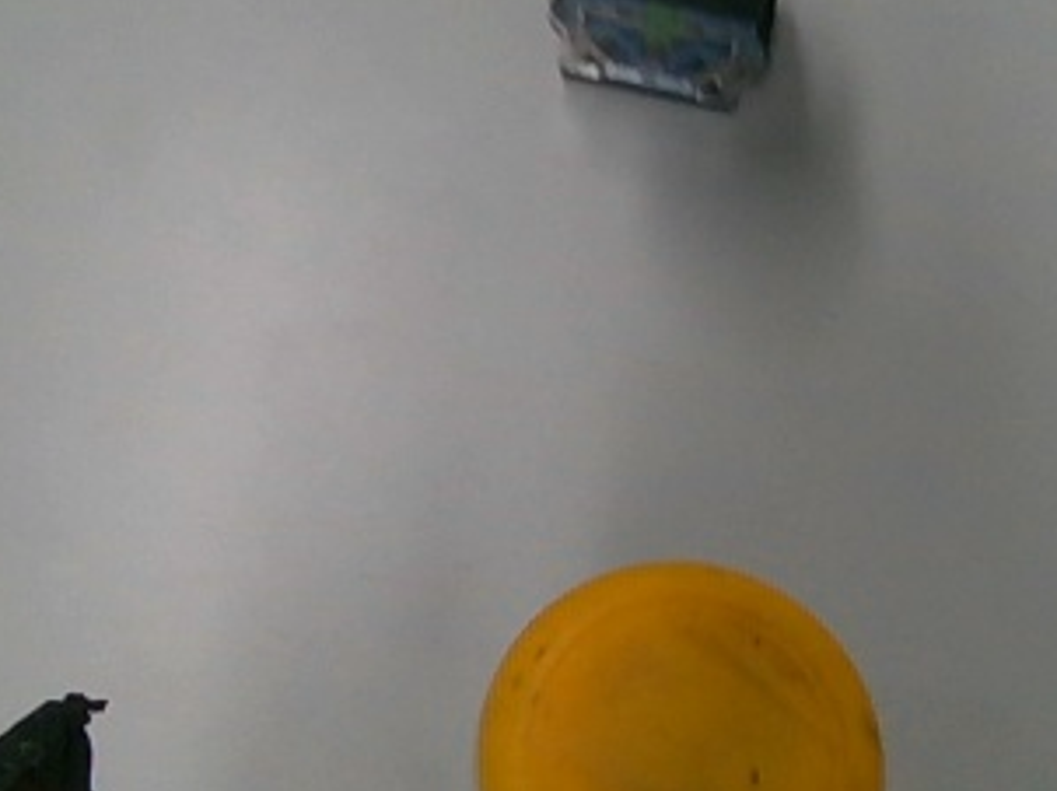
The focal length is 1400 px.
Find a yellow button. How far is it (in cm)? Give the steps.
Pixel: (680, 726)
Edges: (481, 770), (880, 770)
Apparent size = 880 - 481 = 399 px
True size ≈ 3.6 cm
Depth = focal length × true size / apparent size = 1400 × 3.6 / 399 = 12.6 cm
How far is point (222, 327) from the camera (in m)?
0.221
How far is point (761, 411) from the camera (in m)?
0.217
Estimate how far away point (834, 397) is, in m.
0.218
